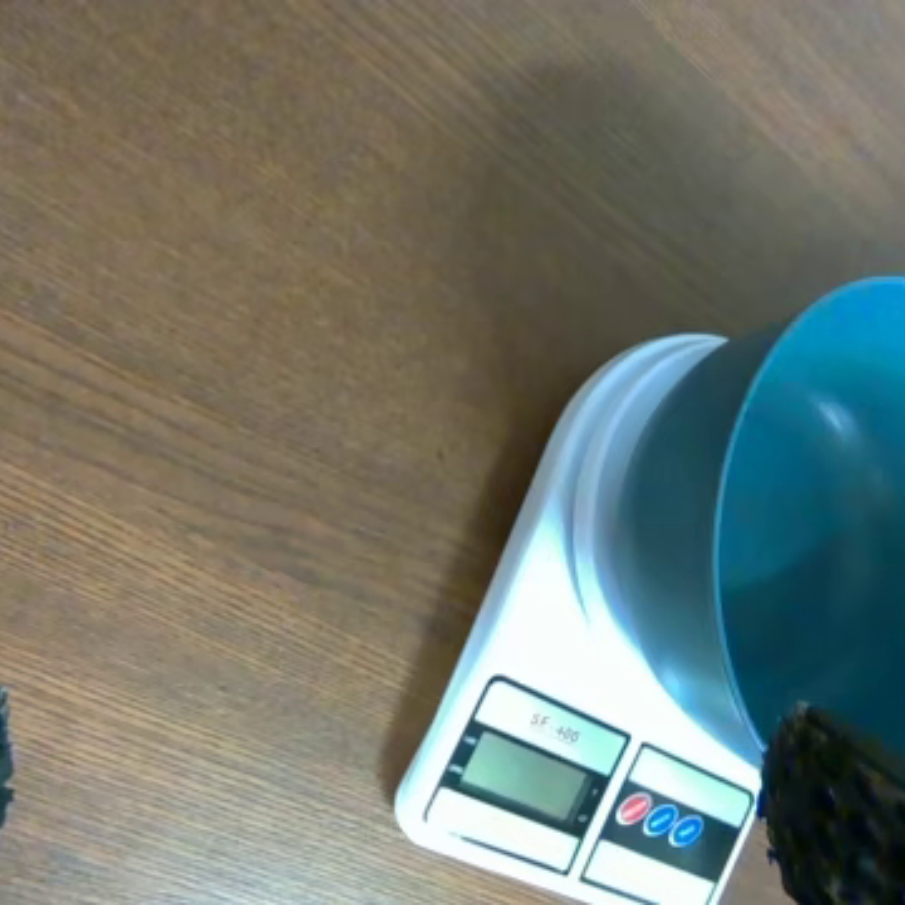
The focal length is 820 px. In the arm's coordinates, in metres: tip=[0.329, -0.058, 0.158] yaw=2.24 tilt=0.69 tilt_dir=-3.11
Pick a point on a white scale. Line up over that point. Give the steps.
White scale: at (576, 790)
Spot straight below the gripper: (148, 601)
Offset right in the picture ~ 0.148 m
Offset up in the picture ~ -0.070 m
Picture right, in the arm's axes = (cos(yaw), sin(yaw)) = (cos(2.24), sin(2.24)) = (-0.620, 0.784)
Picture up, in the arm's axes = (-sin(yaw), cos(yaw)) = (-0.784, -0.620)
Move = offset right * picture right + offset up * picture up = 0.148 * (-0.620, 0.784) + (-0.070) * (-0.784, -0.620) = (-0.037, 0.159) m
New position = tip + move = (0.329, -0.058) + (-0.037, 0.159) = (0.292, 0.101) m
Length of the move = sqrt((-0.037)**2 + 0.159**2) = 0.163 m
Lined up already (within 0.02 m)? 0.163 >= 0.02, so no
